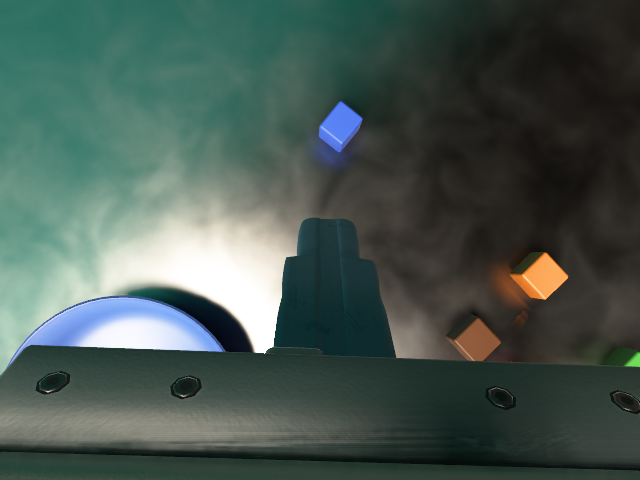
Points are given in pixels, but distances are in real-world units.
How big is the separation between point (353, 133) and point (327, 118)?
24 millimetres

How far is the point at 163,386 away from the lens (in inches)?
2.71

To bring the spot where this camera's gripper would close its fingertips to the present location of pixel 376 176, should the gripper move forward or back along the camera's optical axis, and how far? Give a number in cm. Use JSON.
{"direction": "forward", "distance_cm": 17.8}

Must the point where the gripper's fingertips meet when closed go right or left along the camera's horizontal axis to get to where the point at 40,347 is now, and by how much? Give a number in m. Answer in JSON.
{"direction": "left", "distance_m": 0.051}

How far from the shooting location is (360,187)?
0.341 metres

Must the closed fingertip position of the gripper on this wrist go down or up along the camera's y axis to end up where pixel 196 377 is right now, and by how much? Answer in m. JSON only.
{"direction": "down", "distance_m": 0.022}

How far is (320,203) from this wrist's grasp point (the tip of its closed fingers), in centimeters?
17.8

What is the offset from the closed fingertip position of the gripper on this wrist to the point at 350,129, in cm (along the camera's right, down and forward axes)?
(2.0, -8.1, 15.3)

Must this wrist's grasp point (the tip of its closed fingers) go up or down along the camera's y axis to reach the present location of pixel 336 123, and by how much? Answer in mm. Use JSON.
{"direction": "up", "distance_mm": 86}

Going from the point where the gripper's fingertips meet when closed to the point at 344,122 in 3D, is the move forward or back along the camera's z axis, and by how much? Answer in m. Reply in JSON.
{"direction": "forward", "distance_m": 0.153}

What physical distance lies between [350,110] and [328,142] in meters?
0.031

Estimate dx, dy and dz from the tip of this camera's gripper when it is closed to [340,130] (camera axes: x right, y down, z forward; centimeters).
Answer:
(1.2, -8.1, 15.3)

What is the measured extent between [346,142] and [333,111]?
2.5cm

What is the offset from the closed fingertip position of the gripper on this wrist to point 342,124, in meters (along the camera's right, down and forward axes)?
(0.014, -0.085, 0.153)

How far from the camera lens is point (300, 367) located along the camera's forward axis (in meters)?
0.074

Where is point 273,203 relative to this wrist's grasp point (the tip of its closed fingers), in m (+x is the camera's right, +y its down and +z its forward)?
(-0.039, -0.029, 0.175)

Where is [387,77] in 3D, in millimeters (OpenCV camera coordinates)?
(54, -130, 347)

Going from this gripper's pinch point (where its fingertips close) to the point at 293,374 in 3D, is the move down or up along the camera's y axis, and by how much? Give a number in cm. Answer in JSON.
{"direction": "down", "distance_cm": 2.2}

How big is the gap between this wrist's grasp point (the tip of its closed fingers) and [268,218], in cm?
18.0

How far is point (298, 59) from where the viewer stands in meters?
0.345
